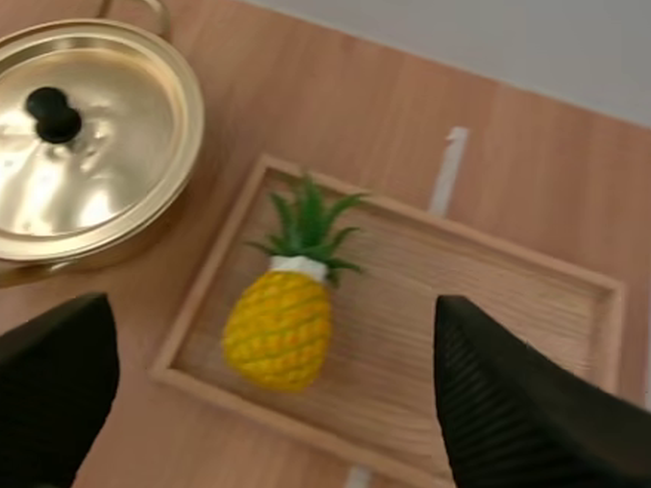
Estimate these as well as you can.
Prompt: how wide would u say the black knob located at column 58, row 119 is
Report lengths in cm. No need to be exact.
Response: 2 cm, roughly.

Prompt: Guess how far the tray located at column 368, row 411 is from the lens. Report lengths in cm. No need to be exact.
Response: Around 34 cm.

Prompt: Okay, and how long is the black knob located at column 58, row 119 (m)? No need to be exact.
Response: close to 0.03 m

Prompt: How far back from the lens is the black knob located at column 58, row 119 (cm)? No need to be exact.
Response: 33 cm, roughly.

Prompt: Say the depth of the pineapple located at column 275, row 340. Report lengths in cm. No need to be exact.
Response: 30 cm or so.

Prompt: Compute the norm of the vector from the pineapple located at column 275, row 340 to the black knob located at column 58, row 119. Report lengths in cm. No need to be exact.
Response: That's roughly 17 cm.

